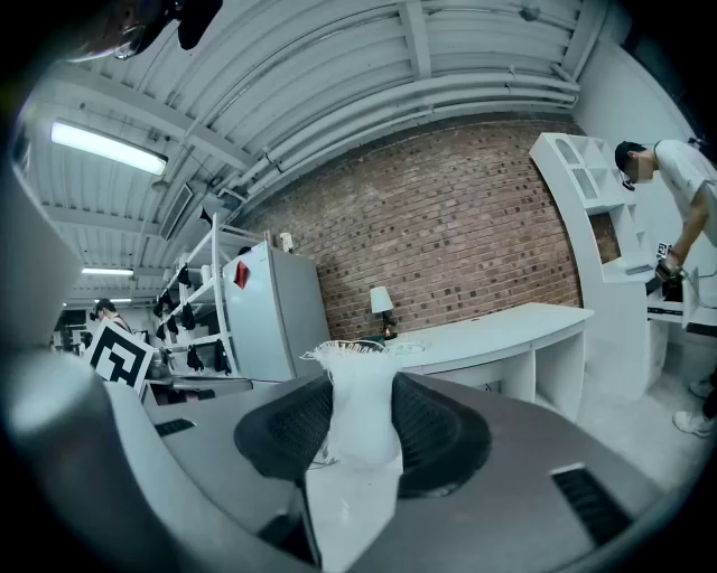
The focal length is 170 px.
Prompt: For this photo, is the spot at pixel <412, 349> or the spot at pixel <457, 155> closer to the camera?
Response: The spot at pixel <412, 349>.

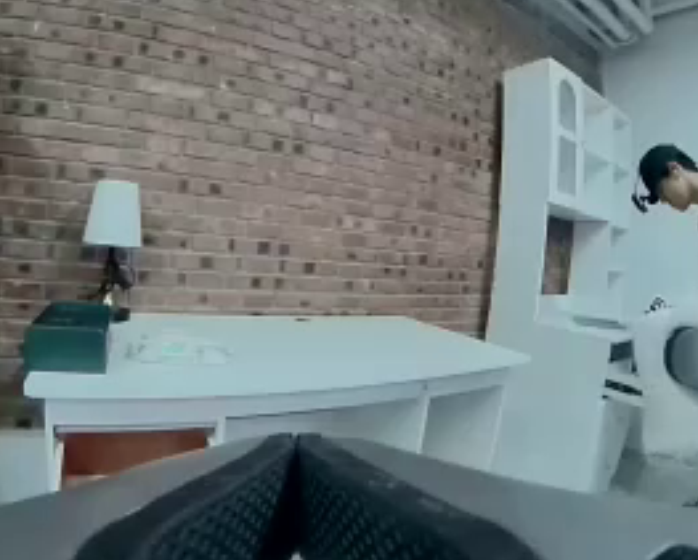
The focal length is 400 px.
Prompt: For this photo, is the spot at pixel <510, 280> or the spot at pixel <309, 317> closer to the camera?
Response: The spot at pixel <309, 317>.

